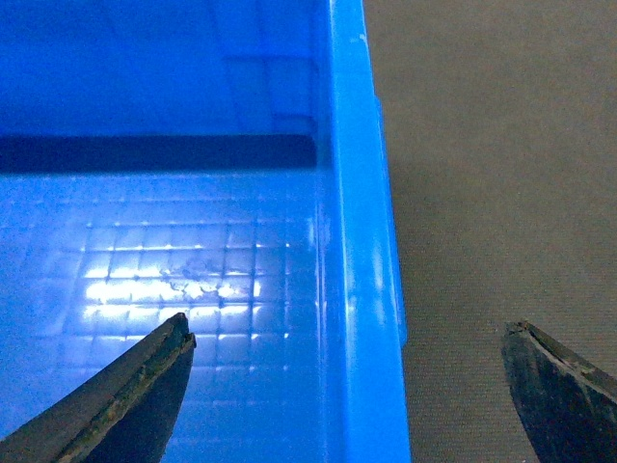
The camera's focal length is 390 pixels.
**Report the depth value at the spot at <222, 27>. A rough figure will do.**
Approx. 237 mm

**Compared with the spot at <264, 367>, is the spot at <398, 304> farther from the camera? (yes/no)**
No

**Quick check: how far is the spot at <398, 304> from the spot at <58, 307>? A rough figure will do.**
Approx. 265 mm

